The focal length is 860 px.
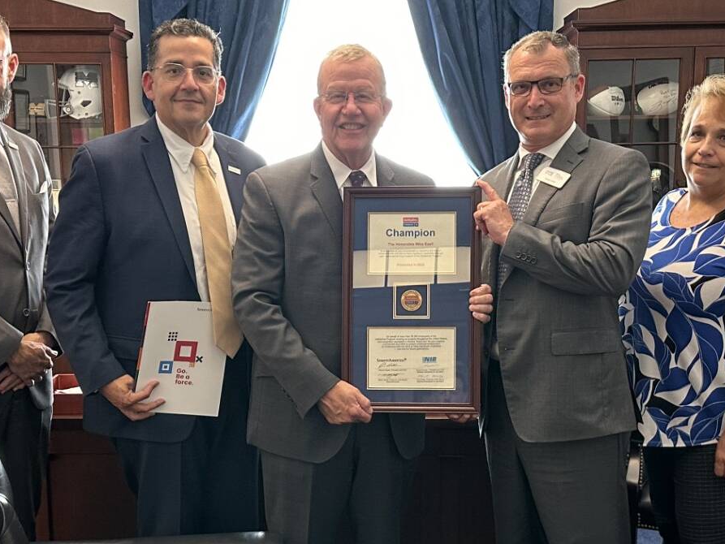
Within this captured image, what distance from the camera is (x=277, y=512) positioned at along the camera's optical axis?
2032mm

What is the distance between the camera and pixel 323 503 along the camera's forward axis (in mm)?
2031

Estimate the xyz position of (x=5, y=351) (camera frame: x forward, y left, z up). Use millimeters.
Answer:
(2109, 892, -198)

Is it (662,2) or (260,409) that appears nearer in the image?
(260,409)

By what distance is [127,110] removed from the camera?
439cm

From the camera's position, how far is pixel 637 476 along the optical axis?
2534 millimetres

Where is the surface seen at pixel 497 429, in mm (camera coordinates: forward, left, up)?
(2095, -324, -379)

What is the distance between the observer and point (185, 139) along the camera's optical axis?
7.01ft

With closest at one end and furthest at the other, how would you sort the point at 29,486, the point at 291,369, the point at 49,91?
the point at 291,369
the point at 29,486
the point at 49,91

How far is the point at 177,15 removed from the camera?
4.36 m

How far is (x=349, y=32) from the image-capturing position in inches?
184

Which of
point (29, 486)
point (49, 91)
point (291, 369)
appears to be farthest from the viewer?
point (49, 91)

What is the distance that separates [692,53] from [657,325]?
2.51 metres

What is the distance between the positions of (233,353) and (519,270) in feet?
2.31

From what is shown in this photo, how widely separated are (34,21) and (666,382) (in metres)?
3.27

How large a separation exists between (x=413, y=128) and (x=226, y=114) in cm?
101

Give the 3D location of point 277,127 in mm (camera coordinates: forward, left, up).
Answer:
(4693, 466, 789)

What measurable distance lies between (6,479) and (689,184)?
5.68 feet

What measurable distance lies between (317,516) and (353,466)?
0.15m

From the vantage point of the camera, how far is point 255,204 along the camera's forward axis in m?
2.02

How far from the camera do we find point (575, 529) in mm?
1979

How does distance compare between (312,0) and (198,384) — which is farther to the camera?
(312,0)
